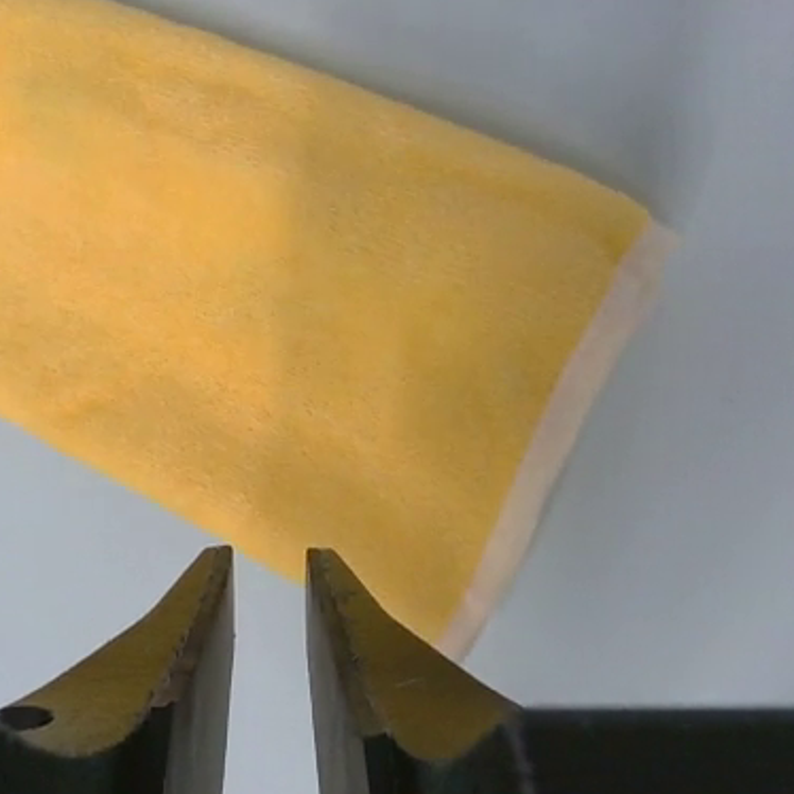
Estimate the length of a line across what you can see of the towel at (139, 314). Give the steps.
True size ≈ 13.1 cm
Opposite edges: (70, 456), (268, 56)
Size in the image = sqrt((268 - 70)^2 + (456 - 56)^2) = 446 px
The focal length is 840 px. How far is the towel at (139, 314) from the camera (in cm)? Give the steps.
Depth = focal length * true size / size in the image = 840 * 13.1 / 446 = 24.7 cm
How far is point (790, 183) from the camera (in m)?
0.178
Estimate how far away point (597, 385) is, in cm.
20.5
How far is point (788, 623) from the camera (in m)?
0.200
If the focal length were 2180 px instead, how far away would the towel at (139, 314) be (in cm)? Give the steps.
Depth = focal length * true size / size in the image = 2180 * 13.1 / 446 = 64.0 cm
